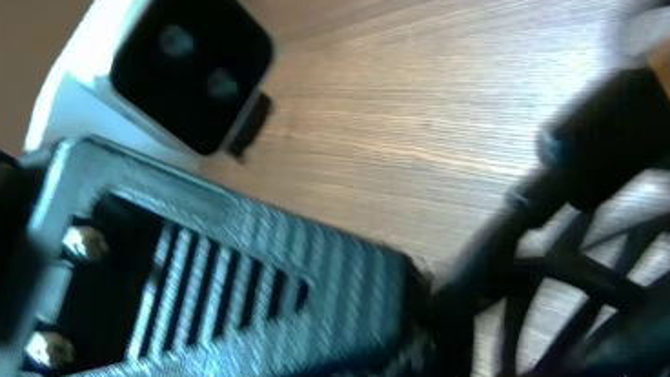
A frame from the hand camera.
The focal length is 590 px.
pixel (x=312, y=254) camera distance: 9 cm
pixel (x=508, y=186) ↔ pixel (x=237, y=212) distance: 32 cm
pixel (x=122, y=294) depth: 11 cm
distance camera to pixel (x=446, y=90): 46 cm
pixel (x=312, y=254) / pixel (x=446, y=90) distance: 38 cm
